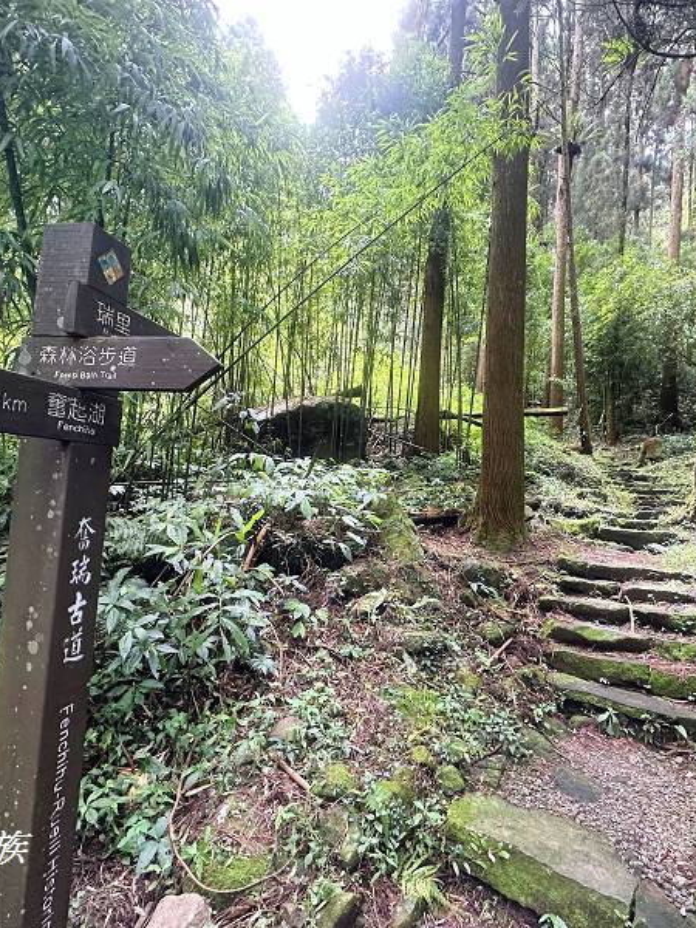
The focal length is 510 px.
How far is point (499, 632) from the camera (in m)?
3.289
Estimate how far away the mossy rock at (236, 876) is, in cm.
169.5
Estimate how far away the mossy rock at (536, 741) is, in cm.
260.4
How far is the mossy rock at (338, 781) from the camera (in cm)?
198.2
